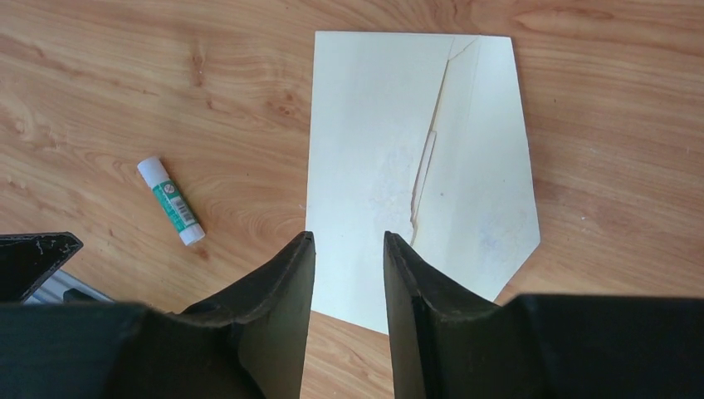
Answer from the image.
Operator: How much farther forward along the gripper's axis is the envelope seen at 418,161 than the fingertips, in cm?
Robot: around 9.2 cm
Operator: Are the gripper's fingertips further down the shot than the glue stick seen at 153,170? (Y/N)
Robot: Y
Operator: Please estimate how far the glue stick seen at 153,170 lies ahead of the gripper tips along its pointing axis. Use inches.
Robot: around 5.6 in
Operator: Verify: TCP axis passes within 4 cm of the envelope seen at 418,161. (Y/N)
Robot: N
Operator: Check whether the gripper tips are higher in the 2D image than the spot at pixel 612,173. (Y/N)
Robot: N
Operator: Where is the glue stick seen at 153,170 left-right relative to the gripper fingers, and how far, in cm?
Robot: 17.2 cm to the left
